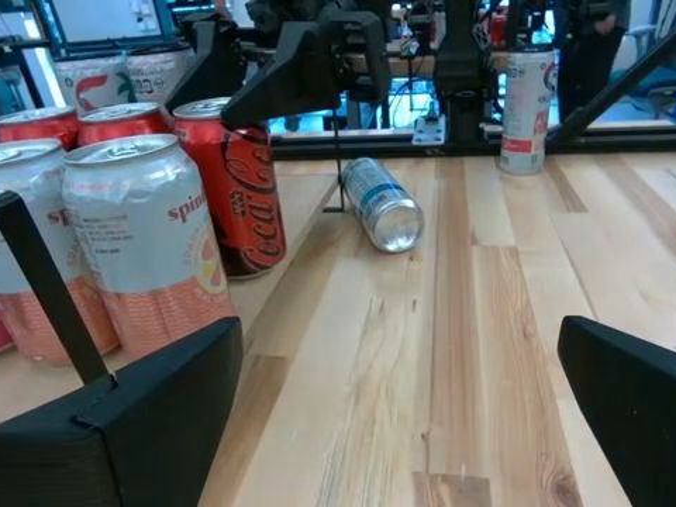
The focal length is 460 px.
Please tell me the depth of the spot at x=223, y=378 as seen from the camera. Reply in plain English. The camera is separated from the spot at x=223, y=378 by 3.7 inches.
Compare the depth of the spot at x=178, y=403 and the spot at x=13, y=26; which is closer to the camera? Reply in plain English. Of the spot at x=178, y=403 and the spot at x=13, y=26, the lower depth value goes to the spot at x=178, y=403.
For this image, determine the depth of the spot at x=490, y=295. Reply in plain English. From the viewpoint of this photo, the spot at x=490, y=295 is 15.5 inches away.
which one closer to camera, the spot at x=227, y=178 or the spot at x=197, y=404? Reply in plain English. Of the spot at x=227, y=178 and the spot at x=197, y=404, the one in front from the camera's view is the spot at x=197, y=404.
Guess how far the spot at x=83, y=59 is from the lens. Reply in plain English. In camera coordinates, the spot at x=83, y=59 has a depth of 15.1 inches.
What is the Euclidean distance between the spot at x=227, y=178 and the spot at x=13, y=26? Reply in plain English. The distance separating the spot at x=227, y=178 and the spot at x=13, y=26 is roughly 138.8 inches.
